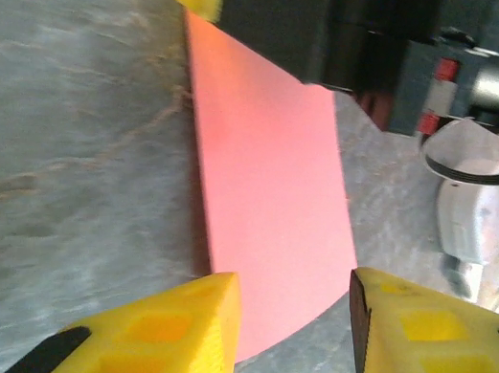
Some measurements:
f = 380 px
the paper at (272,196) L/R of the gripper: left
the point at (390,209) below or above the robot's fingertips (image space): above
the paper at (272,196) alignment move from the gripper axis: left by 1.1 cm; down by 2.7 cm
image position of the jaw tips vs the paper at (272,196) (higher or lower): lower
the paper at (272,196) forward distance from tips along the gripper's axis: 8.4 cm
